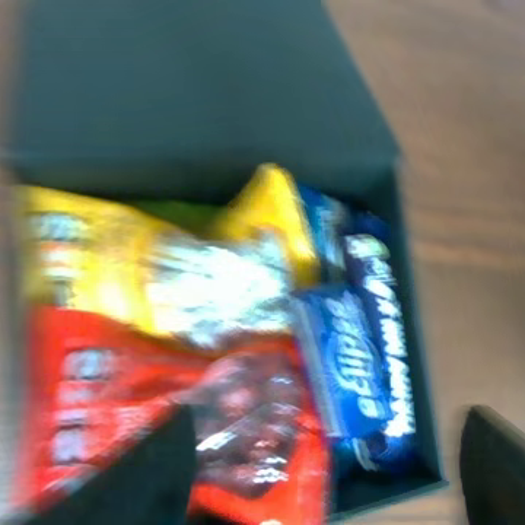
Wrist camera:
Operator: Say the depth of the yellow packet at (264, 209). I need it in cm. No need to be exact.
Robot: 25 cm
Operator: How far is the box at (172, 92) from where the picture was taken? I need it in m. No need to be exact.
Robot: 0.25 m
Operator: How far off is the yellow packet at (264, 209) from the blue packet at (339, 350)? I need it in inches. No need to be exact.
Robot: 3 in
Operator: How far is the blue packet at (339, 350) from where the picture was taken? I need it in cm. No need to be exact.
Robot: 24 cm
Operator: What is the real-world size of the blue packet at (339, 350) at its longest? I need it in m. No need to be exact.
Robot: 0.08 m
